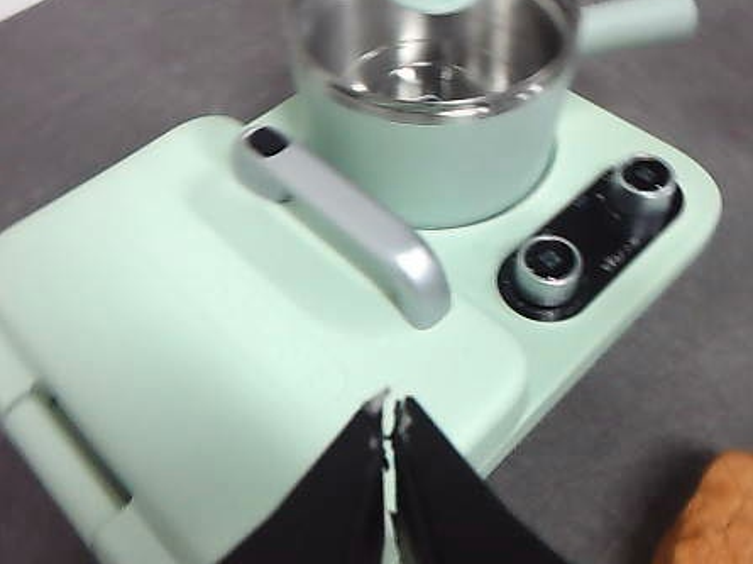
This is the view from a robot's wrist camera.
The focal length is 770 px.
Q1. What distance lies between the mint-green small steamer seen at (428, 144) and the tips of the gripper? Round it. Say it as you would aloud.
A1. ten inches

